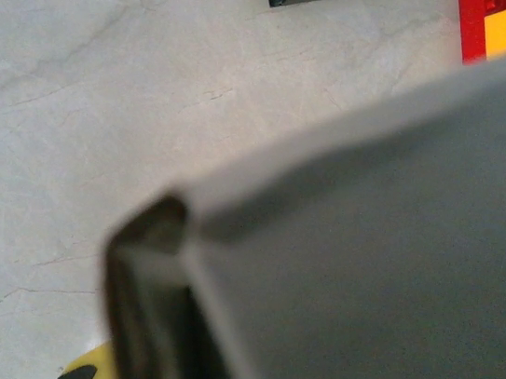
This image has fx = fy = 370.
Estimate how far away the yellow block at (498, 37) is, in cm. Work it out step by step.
Physical size ≈ 2.9 cm
Edges: (498, 12), (498, 56)
Size in the image = 56 - 12 = 44 px
Distance = focal length × physical size / size in the image = 370 × 2.9 / 44 = 24.4 cm
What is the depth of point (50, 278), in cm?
22.8
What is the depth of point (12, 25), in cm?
20.5
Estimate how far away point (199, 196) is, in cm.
24.1
